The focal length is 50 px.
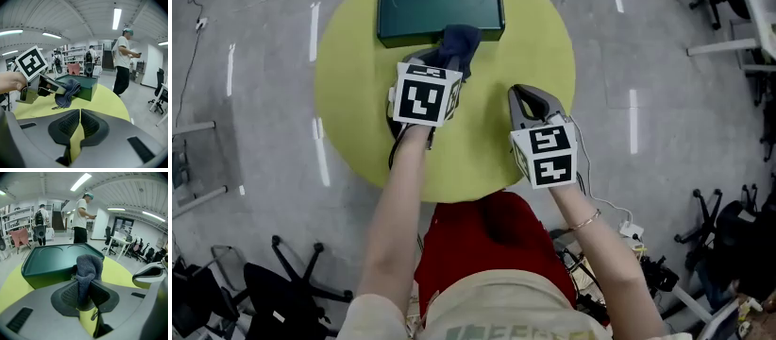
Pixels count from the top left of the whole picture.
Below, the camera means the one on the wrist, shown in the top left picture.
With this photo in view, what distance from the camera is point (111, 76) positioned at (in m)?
3.26

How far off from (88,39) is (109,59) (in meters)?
3.94

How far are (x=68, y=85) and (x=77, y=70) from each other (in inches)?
96.26

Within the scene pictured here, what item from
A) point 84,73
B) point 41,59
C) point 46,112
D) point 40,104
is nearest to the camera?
point 41,59

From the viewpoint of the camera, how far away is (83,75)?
3.48 meters

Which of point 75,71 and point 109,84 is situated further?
point 75,71

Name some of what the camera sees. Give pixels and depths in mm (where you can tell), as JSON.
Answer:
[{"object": "white shirt", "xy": [123, 60]}, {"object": "dark grey cloth", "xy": [67, 90], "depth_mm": 209}, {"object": "dark green box", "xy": [84, 84], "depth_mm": 240}]

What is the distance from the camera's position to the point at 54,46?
3701 mm

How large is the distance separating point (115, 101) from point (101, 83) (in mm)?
2118

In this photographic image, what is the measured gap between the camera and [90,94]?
0.22 metres

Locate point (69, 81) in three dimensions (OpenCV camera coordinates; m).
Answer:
(-0.066, -0.011, 0.218)

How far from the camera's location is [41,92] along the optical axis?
6.07 inches

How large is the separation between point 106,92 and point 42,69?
343mm

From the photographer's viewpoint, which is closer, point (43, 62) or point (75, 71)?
point (43, 62)

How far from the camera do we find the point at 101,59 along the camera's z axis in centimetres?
514.8

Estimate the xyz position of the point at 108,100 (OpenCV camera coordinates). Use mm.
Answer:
(127, 85, 239)

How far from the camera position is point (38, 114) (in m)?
0.14

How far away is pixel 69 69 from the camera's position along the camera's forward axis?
2.50 meters
